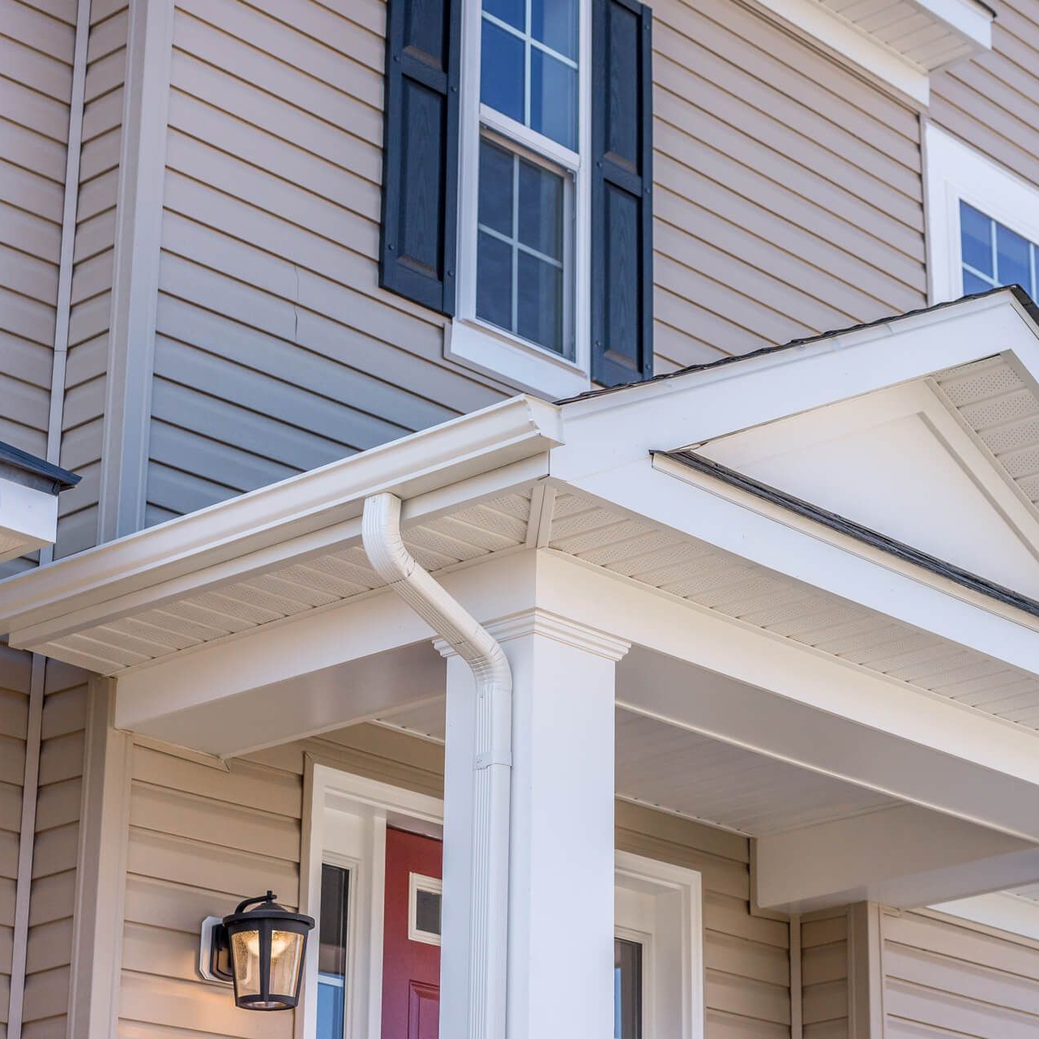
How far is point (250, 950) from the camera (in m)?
5.199
